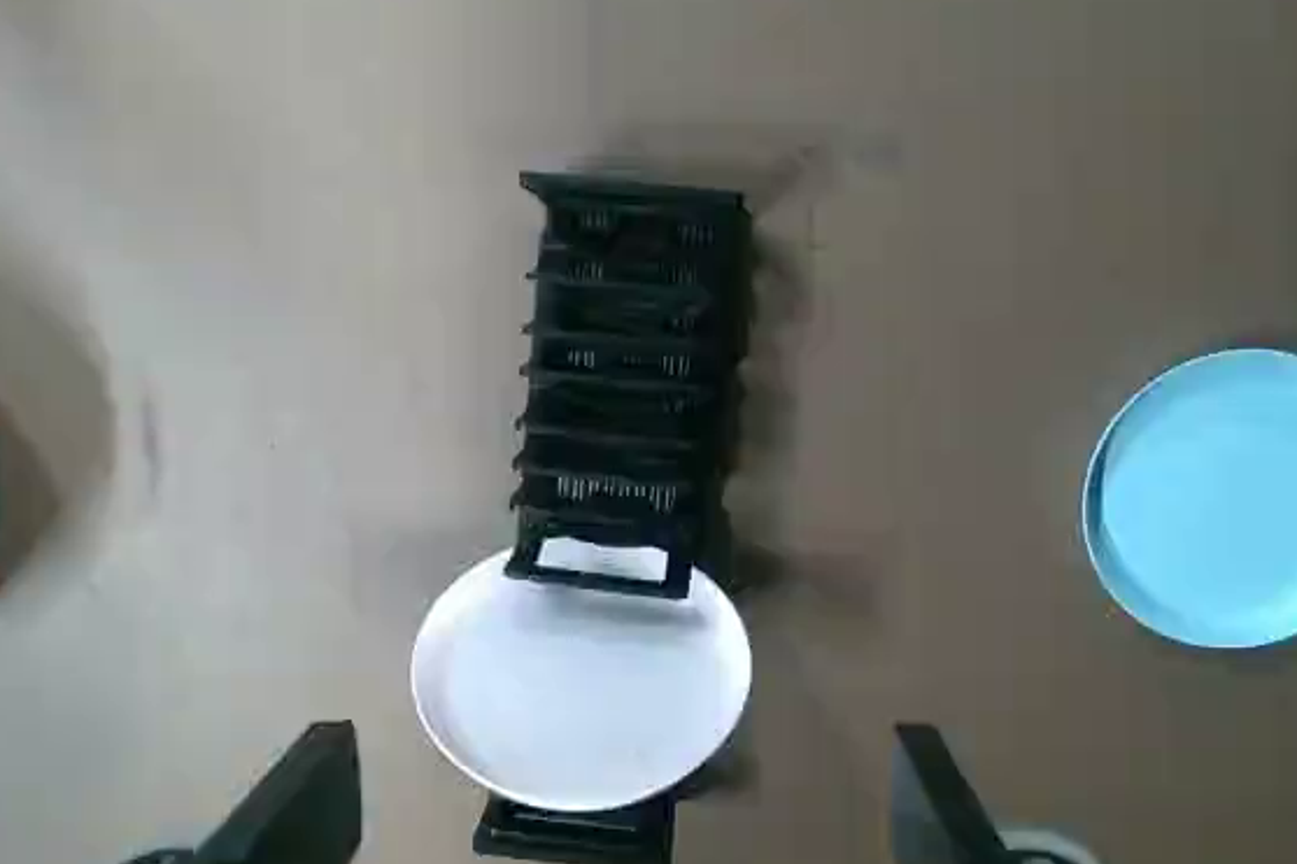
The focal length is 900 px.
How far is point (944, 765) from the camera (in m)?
0.125
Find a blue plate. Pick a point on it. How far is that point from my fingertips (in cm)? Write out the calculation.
Where the fingertips would meet: at (631, 732), depth ≈ 15.6 cm
Blue plate: at (1244, 480), depth ≈ 55.5 cm
Forward = object depth - fingertip depth = 55.5 - 15.6 = 39.9 cm
Right of the fingertips ≈ 35.8 cm
Down from the fingertips ≈ -1.4 cm
Straight-line distance = √(forward² + right² + down²) = √(39.9² + 35.8² + (-1.4)²) = 53.6 cm
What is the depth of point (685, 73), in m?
0.540
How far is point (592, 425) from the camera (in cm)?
53.5
